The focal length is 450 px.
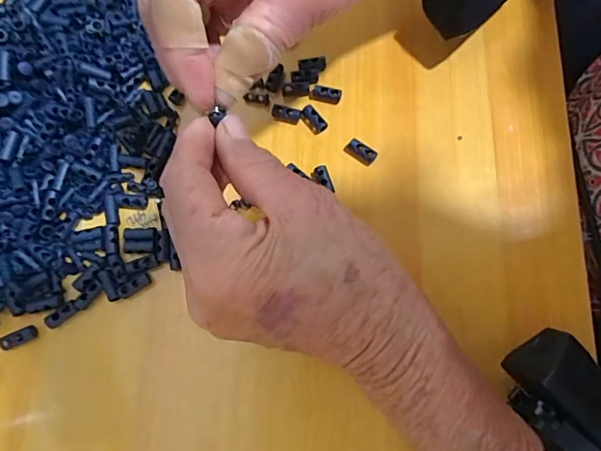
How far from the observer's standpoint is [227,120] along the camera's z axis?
0.199 meters

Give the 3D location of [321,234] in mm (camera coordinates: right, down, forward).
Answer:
(8, 3, 167)

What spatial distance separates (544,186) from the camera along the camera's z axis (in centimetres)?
26.5

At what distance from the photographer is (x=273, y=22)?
18.3cm

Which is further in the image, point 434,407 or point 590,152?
point 590,152

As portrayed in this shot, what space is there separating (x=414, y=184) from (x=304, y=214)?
0.404ft

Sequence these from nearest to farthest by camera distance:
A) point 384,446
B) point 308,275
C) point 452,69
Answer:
point 308,275
point 384,446
point 452,69

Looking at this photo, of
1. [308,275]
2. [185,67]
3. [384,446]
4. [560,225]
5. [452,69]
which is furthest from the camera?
[452,69]

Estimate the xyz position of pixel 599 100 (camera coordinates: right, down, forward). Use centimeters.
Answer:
(21.0, -8.8, 30.7)

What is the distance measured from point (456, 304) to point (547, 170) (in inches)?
4.02

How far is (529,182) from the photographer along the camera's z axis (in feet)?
0.877

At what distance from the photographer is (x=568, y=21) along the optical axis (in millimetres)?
372

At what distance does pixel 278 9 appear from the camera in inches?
7.12

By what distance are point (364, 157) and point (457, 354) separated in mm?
141

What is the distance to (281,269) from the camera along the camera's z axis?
6.23 inches

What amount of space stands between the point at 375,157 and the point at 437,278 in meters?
0.082

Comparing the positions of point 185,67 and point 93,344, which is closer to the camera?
point 185,67

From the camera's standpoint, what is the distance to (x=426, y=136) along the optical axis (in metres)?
0.280

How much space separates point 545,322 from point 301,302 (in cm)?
15.0

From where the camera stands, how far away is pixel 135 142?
283mm

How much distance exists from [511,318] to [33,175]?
286 mm

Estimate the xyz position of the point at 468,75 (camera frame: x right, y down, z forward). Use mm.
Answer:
(110, -98, 287)

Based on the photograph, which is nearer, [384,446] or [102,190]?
[384,446]
